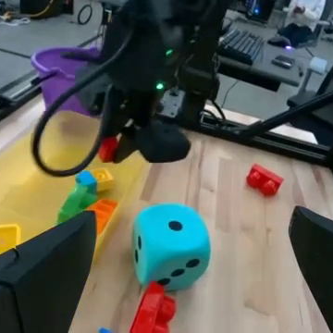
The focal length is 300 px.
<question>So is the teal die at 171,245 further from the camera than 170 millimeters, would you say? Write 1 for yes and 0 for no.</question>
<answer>1</answer>
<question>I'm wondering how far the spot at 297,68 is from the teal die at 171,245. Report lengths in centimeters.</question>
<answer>106.4 centimeters.</answer>
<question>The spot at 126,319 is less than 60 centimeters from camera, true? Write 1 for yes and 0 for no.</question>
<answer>1</answer>
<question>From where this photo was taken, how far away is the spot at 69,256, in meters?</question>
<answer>0.083 meters.</answer>
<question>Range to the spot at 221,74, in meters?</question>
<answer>1.097 meters.</answer>
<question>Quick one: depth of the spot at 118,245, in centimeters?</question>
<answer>41.5 centimeters.</answer>
